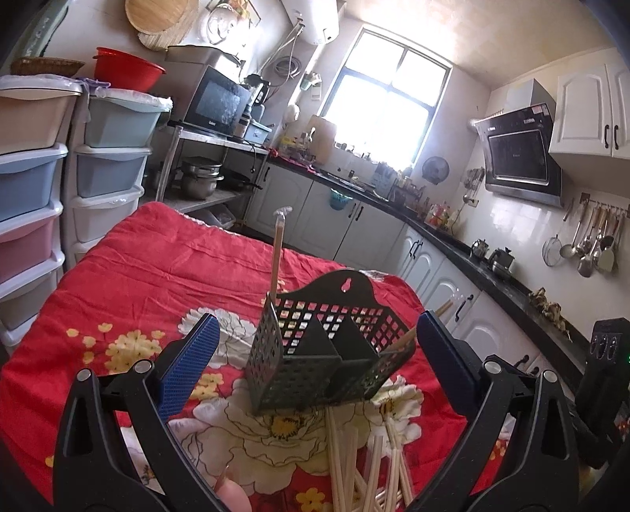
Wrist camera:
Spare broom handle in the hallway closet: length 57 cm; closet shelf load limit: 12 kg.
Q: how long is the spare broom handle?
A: 57 cm
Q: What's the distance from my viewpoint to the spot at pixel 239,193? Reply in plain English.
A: It's 167.6 cm away.
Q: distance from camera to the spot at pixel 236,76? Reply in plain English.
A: Around 136.7 cm.
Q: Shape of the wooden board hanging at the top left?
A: Round, like a disc
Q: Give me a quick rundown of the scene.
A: It's a kitchen with a table in front of the gripper, holding a perforated basket and some loose sticks. Cabinets and a dark countertop run along the back and right, with a bright window above. Stacked storage drawers and a microwave on a rack are on the left.
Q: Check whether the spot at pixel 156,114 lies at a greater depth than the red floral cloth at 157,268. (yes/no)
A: Yes
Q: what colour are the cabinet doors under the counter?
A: The cabinet doors are white.
